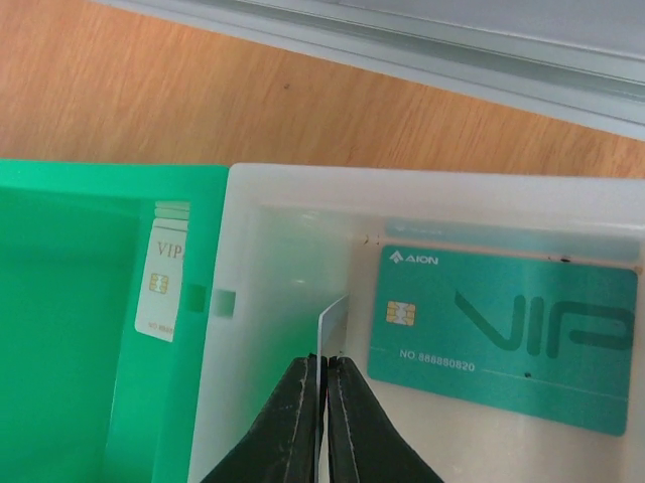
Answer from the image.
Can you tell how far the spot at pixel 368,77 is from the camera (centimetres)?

17.3

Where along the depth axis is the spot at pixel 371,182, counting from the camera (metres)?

0.085

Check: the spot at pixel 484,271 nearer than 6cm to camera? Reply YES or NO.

NO

